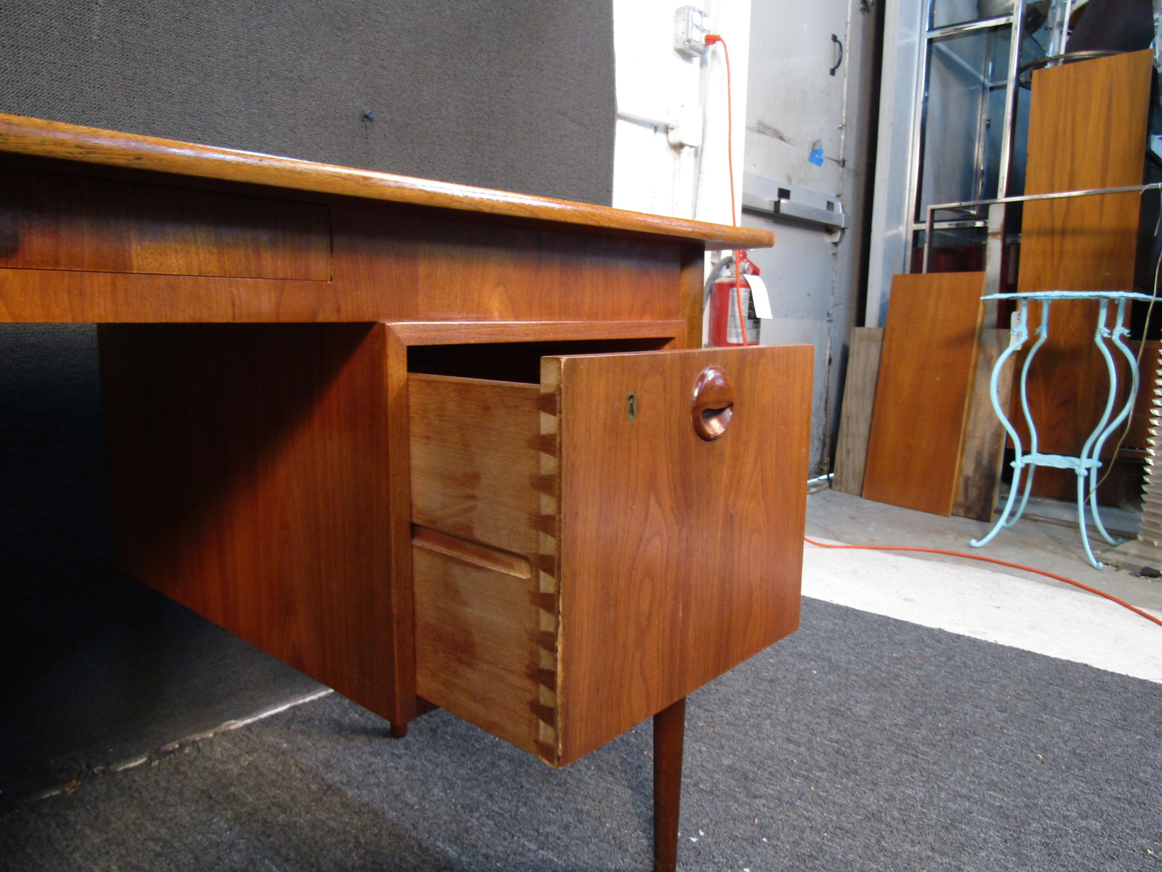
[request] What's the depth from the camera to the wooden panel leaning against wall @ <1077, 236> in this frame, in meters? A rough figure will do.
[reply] 3.22 meters
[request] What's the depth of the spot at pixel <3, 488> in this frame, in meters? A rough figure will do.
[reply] 1.47 meters
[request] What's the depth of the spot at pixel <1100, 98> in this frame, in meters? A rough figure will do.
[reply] 3.19 meters
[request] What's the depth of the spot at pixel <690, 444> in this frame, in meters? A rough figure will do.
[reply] 1.17 meters
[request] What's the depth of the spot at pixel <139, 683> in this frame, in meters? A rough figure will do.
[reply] 1.62 meters
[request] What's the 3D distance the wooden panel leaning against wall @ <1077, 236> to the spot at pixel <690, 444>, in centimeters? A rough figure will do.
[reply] 265 centimeters
